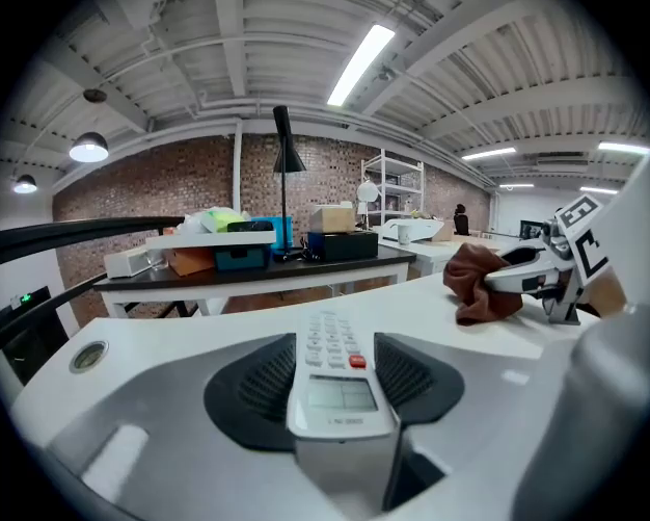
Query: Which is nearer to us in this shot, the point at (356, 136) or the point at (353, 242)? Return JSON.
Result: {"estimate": "point at (353, 242)"}
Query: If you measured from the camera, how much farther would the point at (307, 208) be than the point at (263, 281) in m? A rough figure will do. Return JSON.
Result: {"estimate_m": 2.09}
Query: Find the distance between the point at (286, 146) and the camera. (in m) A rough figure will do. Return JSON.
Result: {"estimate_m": 0.47}
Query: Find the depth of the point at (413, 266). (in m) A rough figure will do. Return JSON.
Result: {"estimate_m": 0.59}
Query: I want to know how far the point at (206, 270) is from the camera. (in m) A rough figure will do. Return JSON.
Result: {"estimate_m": 0.40}
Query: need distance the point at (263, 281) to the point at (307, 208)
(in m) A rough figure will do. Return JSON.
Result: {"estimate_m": 2.28}
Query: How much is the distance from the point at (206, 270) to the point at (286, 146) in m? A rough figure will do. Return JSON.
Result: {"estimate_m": 0.48}
